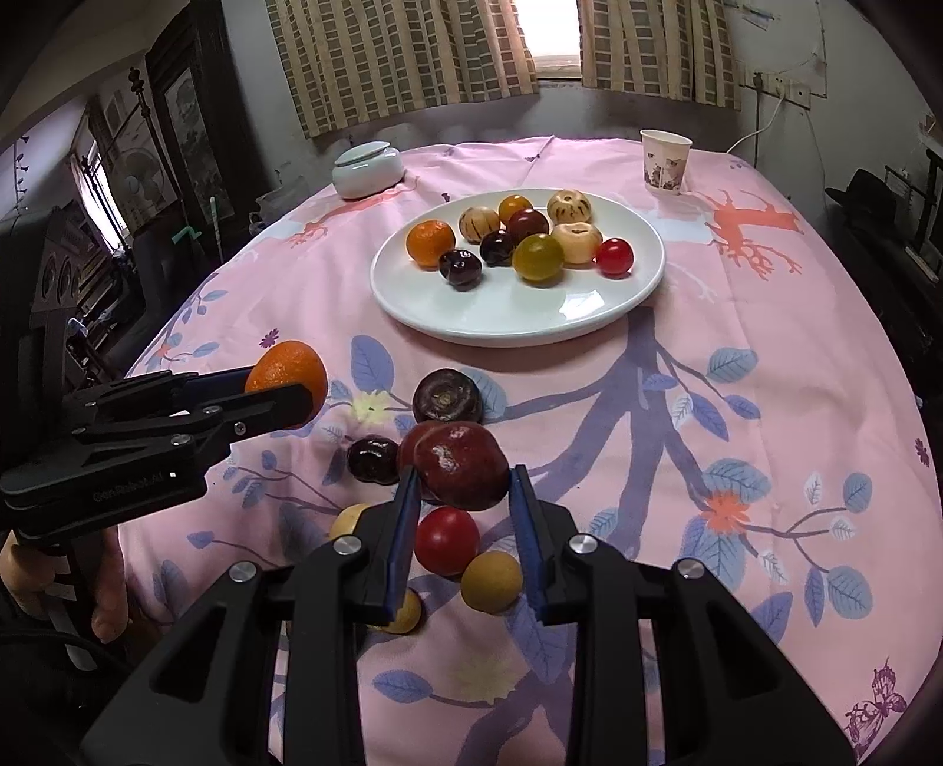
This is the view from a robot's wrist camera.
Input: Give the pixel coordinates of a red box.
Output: not in frame
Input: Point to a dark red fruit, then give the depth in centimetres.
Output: (461, 467), 11.1 centimeters
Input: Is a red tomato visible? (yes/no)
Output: yes
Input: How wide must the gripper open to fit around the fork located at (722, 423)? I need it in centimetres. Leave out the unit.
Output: not in frame
